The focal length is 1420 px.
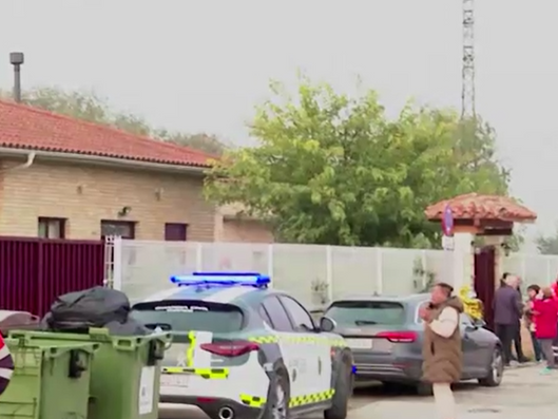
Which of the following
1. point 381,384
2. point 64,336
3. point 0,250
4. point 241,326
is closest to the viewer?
point 64,336

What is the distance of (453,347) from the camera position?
15.2 metres

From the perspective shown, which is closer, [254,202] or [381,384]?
[381,384]

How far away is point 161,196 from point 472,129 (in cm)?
2921

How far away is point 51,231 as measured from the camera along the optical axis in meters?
26.1

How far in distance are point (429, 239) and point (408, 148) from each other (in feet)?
7.66

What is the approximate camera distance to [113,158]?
2649cm

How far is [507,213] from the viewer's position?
30.0m

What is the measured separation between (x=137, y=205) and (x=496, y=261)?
9122 mm

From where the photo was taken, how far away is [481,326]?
2268 centimetres

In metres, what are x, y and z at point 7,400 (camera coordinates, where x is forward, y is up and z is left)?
(10.46, -1.42, 2.01)

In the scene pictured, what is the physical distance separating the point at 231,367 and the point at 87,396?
2599mm

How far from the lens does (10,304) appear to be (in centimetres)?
1665

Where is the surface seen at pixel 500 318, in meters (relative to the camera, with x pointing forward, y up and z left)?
(26.42, -2.00, -4.07)

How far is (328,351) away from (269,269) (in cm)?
701

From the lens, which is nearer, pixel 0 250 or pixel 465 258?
pixel 0 250

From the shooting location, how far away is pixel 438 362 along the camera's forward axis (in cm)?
1507

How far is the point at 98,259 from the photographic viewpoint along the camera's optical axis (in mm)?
18749

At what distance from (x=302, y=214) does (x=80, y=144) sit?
5.86 m

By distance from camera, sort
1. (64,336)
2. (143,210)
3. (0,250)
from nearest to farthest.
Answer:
1. (64,336)
2. (0,250)
3. (143,210)

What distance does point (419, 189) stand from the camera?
105 ft

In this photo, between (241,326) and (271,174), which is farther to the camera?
(271,174)

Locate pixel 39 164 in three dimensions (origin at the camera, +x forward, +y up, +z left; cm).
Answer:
(2537, 82, 431)
